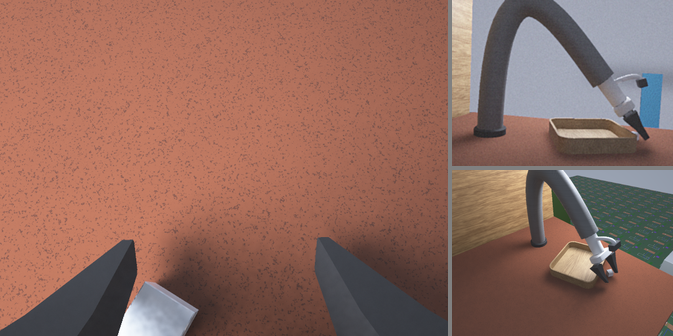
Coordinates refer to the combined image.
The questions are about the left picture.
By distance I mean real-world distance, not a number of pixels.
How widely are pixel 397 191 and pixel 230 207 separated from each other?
0.077 metres

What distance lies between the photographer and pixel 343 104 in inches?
6.91

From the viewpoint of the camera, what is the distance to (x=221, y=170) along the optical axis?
164 mm

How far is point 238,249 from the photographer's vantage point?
152mm

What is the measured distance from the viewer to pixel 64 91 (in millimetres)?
178

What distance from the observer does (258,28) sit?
0.628 feet

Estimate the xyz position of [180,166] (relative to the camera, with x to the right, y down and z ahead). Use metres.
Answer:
(-0.020, -0.001, 0.164)

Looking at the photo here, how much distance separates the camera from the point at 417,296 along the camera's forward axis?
0.145 m

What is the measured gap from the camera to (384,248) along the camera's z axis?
152 mm

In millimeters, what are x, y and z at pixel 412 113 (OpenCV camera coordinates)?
(94, -27, 174)

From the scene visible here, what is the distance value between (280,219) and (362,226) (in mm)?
37

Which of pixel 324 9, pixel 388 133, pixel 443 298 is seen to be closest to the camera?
pixel 443 298

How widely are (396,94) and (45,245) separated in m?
0.181

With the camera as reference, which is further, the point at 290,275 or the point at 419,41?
the point at 419,41

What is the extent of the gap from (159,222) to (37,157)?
6.8cm

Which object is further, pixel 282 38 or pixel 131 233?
pixel 282 38

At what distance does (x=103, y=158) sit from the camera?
0.543 ft
